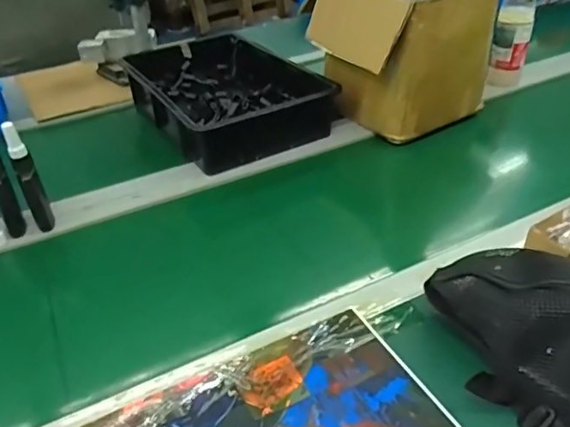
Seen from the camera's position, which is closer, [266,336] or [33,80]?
[266,336]

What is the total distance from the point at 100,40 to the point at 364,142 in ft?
2.139

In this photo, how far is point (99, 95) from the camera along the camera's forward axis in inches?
45.79

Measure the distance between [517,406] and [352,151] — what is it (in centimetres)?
52.2

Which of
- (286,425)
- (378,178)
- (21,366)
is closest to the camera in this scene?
(286,425)

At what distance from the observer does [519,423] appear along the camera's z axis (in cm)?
44.3

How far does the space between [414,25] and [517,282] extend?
43.8cm

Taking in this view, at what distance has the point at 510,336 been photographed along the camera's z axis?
1.519 ft

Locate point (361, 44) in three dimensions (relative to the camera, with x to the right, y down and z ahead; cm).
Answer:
(11.8, -26.3, 78.0)

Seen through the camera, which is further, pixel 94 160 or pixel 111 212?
pixel 94 160

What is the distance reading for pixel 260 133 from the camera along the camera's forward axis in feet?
2.625

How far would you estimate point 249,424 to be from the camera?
0.442m

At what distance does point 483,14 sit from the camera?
0.804 m

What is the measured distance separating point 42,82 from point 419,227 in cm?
93.0

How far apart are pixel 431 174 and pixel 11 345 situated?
0.758m

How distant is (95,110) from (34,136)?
0.138m

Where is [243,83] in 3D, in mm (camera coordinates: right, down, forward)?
(-89, -276, 1058)

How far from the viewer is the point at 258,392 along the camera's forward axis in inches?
18.37

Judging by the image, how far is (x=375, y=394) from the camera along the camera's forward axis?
1.538 ft

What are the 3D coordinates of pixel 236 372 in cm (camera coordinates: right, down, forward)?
(-4.7, 15.4, 48.4)

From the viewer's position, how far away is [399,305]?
55.6cm

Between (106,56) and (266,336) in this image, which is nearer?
(266,336)

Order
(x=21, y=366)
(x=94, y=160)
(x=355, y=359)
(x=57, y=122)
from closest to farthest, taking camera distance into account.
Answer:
(x=355, y=359)
(x=21, y=366)
(x=57, y=122)
(x=94, y=160)
